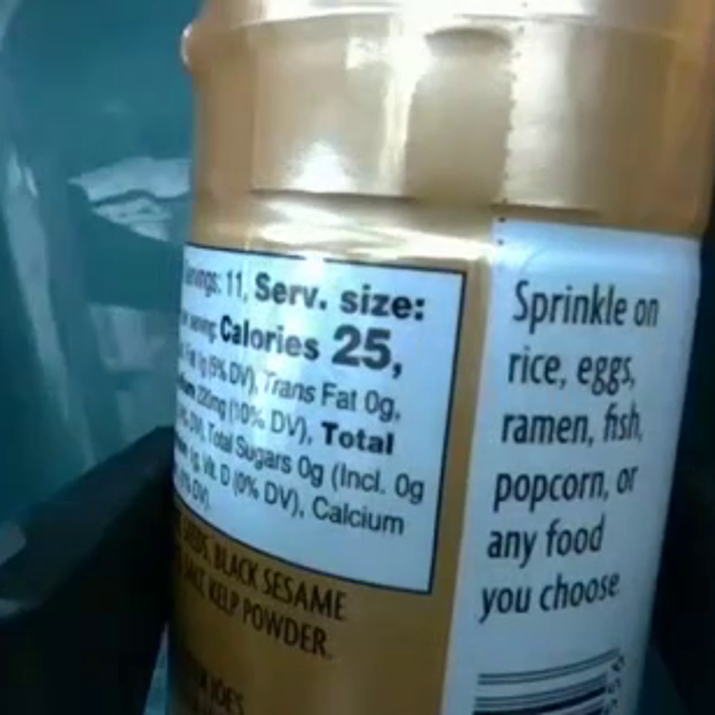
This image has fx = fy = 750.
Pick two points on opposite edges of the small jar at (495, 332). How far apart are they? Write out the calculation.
Real size ≈ 5.1 cm
Endpoints: (182, 326), (691, 337)
Size in the image = √((691 − 182)² + (337 − 326)²) = 509 px
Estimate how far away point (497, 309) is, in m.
0.064
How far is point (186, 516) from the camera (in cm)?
8.1
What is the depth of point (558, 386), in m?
0.066
